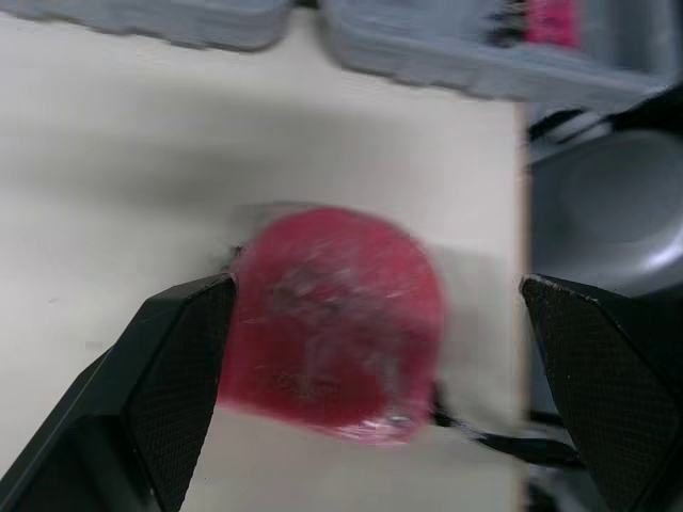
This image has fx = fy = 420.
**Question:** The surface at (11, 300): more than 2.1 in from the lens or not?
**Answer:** Yes

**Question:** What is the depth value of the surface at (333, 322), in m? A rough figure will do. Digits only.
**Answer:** 0.10

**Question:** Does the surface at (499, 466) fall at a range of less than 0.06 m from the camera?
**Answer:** No

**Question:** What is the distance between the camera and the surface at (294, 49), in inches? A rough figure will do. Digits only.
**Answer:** 5

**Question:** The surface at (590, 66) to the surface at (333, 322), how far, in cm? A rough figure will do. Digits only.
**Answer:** 11

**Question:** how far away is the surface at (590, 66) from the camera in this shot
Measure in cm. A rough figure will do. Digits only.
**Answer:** 13

